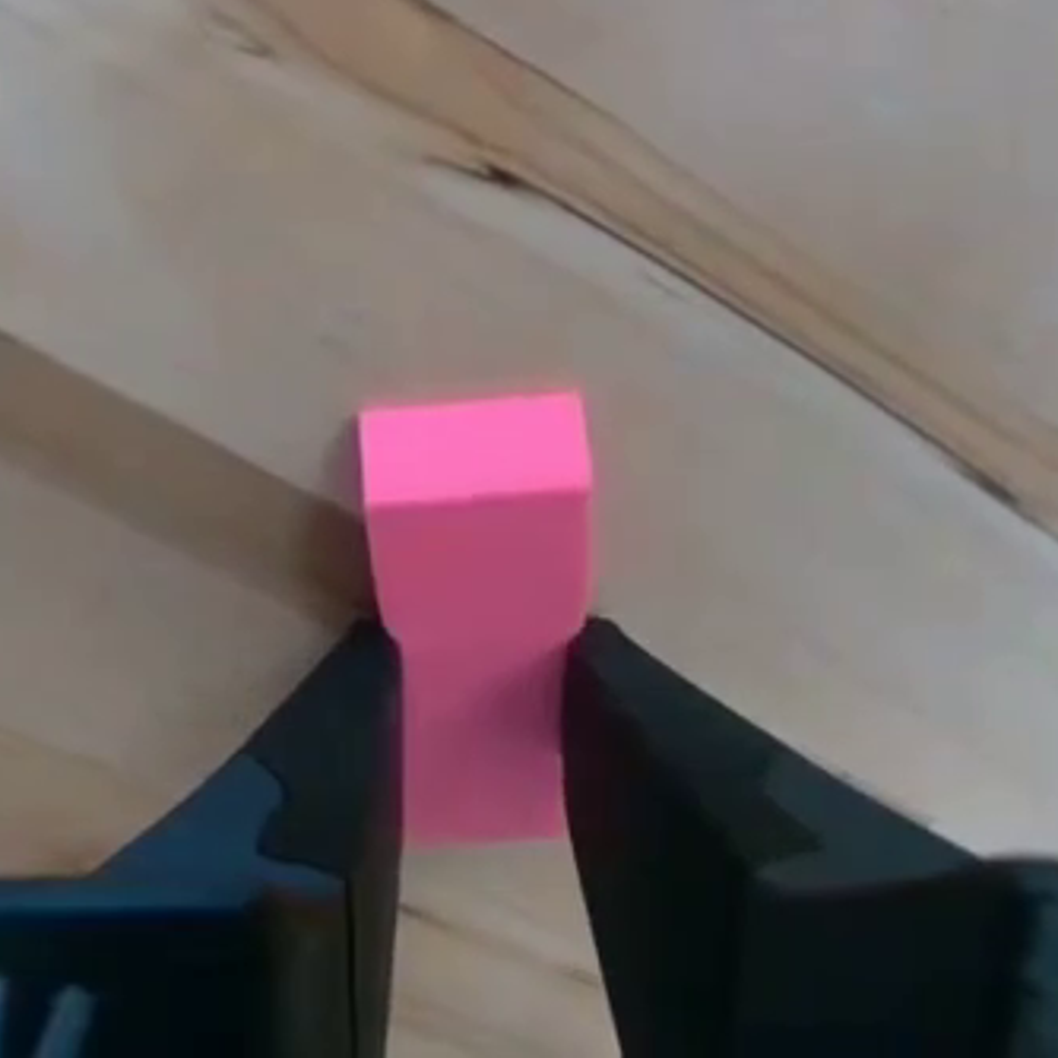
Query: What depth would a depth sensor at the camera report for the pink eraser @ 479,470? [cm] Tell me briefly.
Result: Depth: 8.6 cm.
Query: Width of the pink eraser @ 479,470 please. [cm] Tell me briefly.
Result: Somewhere near 1.8 cm.
